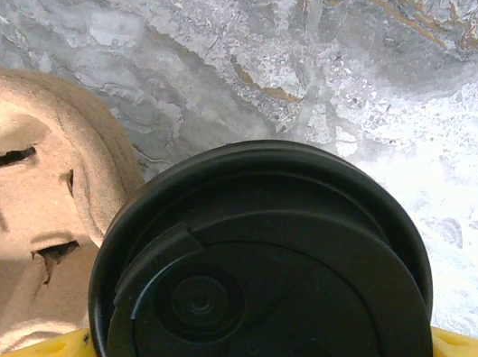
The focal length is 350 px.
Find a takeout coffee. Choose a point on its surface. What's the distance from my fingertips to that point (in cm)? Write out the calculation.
Where the fingertips would meet: at (250, 346), depth ~ 9.3 cm
Takeout coffee: at (263, 295), depth ~ 7.2 cm
Forward = object depth - fingertip depth = 7.2 - 9.3 = -2.1 cm
Right of the fingertips ~ 0.2 cm
Down from the fingertips ~ -1.9 cm
Distance = sqrt(forward**2 + right**2 + down**2) = sqrt((-2.1)**2 + 0.2**2 + (-1.9)**2) = 2.8 cm
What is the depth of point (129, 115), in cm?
17.4
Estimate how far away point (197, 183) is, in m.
0.078
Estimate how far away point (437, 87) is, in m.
0.180
